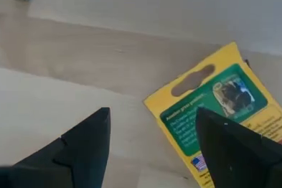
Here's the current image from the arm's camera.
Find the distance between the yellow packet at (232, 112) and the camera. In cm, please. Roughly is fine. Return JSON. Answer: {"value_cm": 15}
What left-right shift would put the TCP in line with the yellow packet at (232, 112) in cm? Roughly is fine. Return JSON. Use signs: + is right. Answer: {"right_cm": 5}
